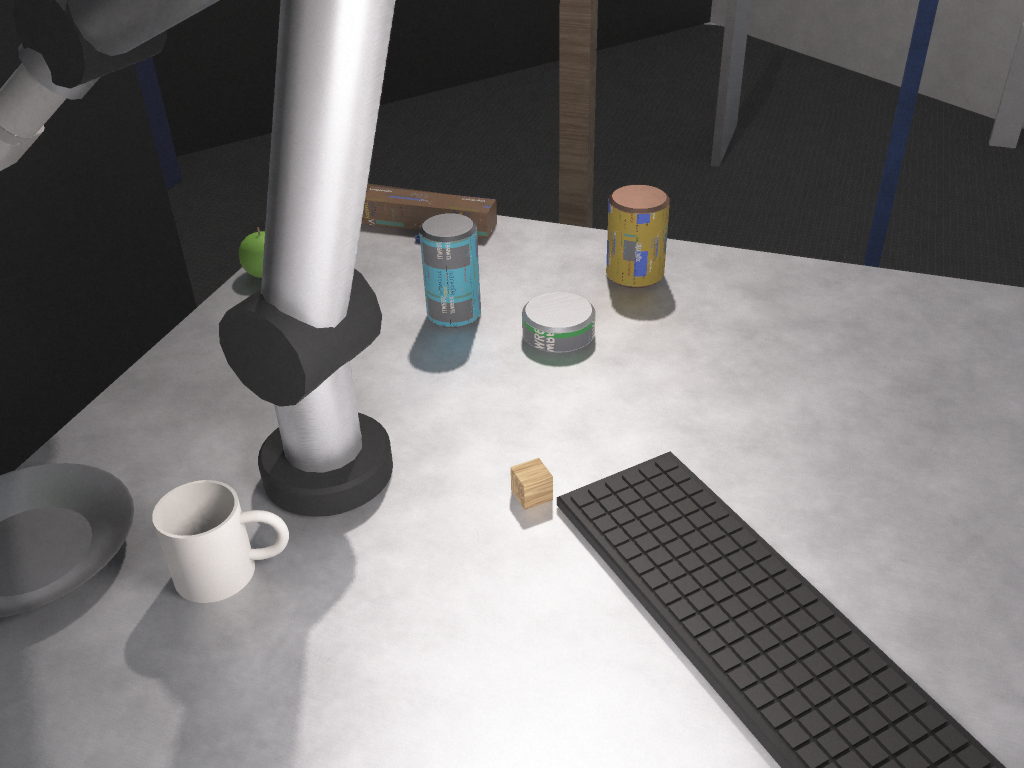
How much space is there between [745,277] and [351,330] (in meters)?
0.598

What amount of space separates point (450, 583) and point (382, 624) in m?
0.070

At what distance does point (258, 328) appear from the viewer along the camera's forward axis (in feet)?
2.655

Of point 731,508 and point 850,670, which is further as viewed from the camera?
point 731,508

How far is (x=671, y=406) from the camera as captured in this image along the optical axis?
1040 millimetres

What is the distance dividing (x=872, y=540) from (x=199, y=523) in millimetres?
600

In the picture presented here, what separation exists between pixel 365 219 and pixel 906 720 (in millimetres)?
964

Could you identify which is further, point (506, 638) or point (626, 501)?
point (626, 501)

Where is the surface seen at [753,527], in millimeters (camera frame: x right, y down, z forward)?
(220, 131, 894)

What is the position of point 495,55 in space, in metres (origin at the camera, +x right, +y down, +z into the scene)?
(-0.077, -1.529, 4.569)

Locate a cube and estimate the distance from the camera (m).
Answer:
(531, 483), 0.905 m

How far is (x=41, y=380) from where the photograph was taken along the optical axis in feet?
4.645

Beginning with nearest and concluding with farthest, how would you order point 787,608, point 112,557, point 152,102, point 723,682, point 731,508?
1. point 723,682
2. point 787,608
3. point 112,557
4. point 731,508
5. point 152,102

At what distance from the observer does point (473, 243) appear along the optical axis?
3.674 ft

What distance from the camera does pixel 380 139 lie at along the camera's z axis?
4052mm

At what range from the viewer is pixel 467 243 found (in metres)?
1.110

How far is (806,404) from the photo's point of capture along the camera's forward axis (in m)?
1.037

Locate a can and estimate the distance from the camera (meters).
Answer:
(637,235), 1.187 meters

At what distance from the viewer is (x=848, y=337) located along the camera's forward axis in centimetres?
113.5
